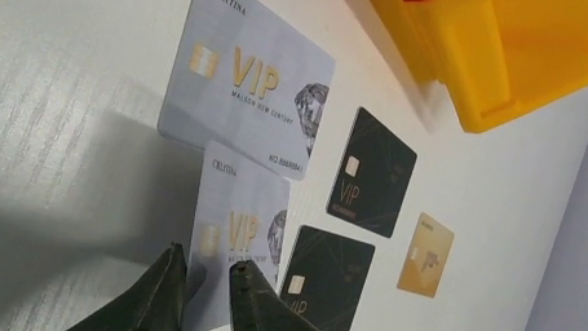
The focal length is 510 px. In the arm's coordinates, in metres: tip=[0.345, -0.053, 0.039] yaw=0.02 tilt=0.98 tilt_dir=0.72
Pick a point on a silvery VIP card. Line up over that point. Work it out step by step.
Silvery VIP card: pixel (248, 85)
Where the gripper would land: (205, 270)
Gap right in the image ≈ 0.045 m
Gap up in the image ≈ 0.049 m
Image right, in the arm's axes = (cos(yaw), sin(yaw)) = (cos(0.02), sin(0.02)) = (1.000, 0.020)
Image up, in the arm's axes = (-sin(yaw), cos(yaw)) = (-0.020, 1.000)
Move = gap right × image right + gap up × image up = 0.045 × (1.000, 0.020) + 0.049 × (-0.020, 1.000) = (0.044, 0.050) m
New position = tip + move = (0.345, -0.053) + (0.044, 0.050) = (0.389, -0.003) m
Length of the move = √(0.044² + 0.050²) = 0.067 m
Lined up before the move (within 0.02 m)? 0.067 ≥ 0.02, so no
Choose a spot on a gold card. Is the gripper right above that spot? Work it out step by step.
Gold card: pixel (432, 239)
Where the gripper would land: (205, 270)
Gap right in the image ≈ 0.253 m
Gap up in the image ≈ -0.071 m, after correcting for the viewing angle (in raw pixels, the point is above the landing spot)
Image right, in the arm's axes = (cos(yaw), sin(yaw)) = (cos(0.02), sin(0.02)) = (1.000, 0.020)
Image up, in the arm's axes = (-sin(yaw), cos(yaw)) = (-0.020, 1.000)
Move = gap right × image right + gap up × image up = 0.253 × (1.000, 0.020) + (-0.071) × (-0.020, 1.000) = (0.254, -0.066) m
New position = tip + move = (0.345, -0.053) + (0.254, -0.066) = (0.599, -0.119) m
Length of the move = √(0.254² + (-0.066)²) = 0.262 m
Lined up (within 0.02 m)? 0.262 ≥ 0.02, so no
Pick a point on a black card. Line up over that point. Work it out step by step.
Black card: pixel (378, 163)
Where the gripper would land: (205, 270)
Gap right in the image ≈ 0.152 m
Gap up in the image ≈ 0.002 m
Image right, in the arm's axes = (cos(yaw), sin(yaw)) = (cos(0.02), sin(0.02)) = (1.000, 0.020)
Image up, in the arm's axes = (-sin(yaw), cos(yaw)) = (-0.020, 1.000)
Move = gap right × image right + gap up × image up = 0.152 × (1.000, 0.020) + 0.002 × (-0.020, 1.000) = (0.152, 0.005) m
New position = tip + move = (0.345, -0.053) + (0.152, 0.005) = (0.497, -0.048) m
Length of the move = √(0.152² + 0.005²) = 0.152 m
Lined up before the move (within 0.02 m)? 0.152 ≥ 0.02, so no
